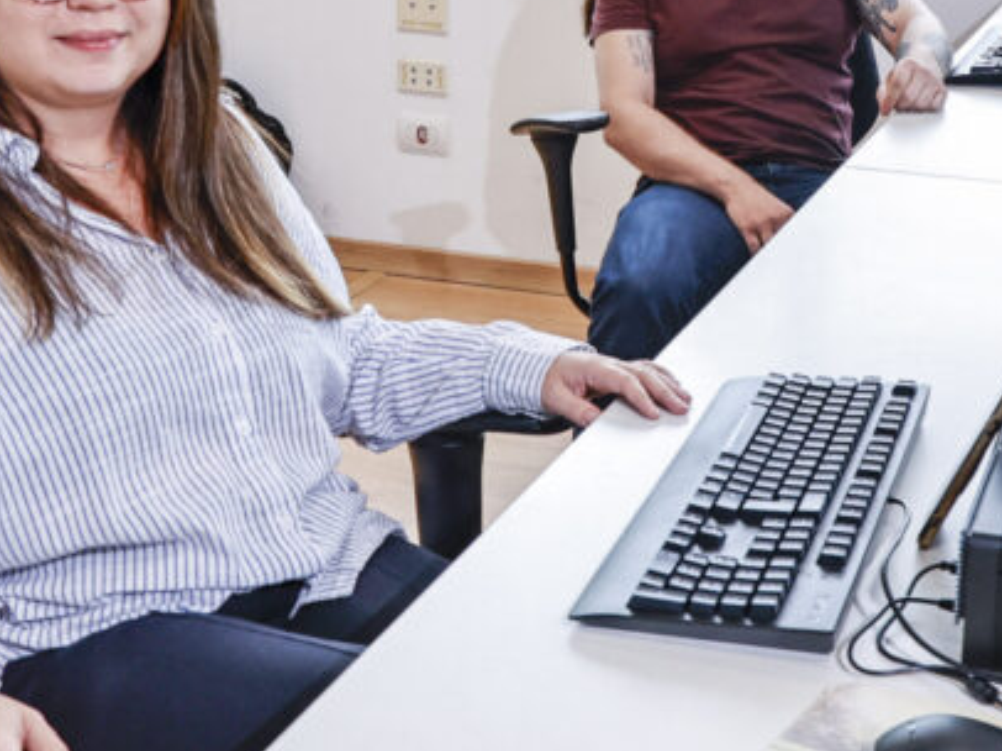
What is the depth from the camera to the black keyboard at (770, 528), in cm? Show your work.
Edges: (570, 616), (926, 389)
True span across the view ≈ 28.5 cm
Span in pixels = √((926 − 570)² + (616 − 389)²) = 422 px
Focal length ≈ 1920 px
Depth = focal length × true span / span in pixels = 1920 × 28.5 / 422 = 129.7 cm
